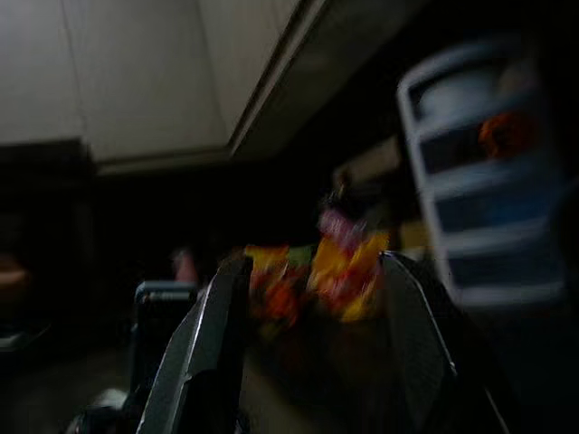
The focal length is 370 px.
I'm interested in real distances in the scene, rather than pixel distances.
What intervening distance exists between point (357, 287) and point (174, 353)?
64.6cm

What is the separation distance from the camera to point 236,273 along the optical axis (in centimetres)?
9.3

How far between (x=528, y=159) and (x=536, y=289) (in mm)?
196

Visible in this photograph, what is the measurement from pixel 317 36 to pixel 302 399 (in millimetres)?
684

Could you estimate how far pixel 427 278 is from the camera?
0.089 meters

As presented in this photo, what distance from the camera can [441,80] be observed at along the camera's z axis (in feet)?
2.022

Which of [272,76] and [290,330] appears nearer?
[290,330]

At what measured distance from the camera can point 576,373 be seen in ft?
0.996

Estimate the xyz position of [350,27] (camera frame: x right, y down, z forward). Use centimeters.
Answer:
(12.2, -37.1, 75.3)

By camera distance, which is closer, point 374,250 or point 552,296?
point 552,296

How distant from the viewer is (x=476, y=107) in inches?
22.72

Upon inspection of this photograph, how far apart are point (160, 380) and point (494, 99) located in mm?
641

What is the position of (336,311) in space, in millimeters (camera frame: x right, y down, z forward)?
(88, 201, 701)

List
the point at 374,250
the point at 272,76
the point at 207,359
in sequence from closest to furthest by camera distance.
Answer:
1. the point at 207,359
2. the point at 374,250
3. the point at 272,76

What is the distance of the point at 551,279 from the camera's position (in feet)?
1.765

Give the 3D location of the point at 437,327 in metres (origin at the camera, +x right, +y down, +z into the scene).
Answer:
(0.030, 0.025, 0.074)

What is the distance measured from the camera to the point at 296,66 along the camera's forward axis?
89.8 centimetres

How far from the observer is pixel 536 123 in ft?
1.820

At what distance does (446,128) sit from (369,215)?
1.161ft

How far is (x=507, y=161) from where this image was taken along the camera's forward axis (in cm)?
55.9

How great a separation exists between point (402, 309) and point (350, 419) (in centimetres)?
28.3

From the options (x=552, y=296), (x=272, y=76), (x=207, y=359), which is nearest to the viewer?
(x=207, y=359)

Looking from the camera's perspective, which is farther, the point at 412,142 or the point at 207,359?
the point at 412,142
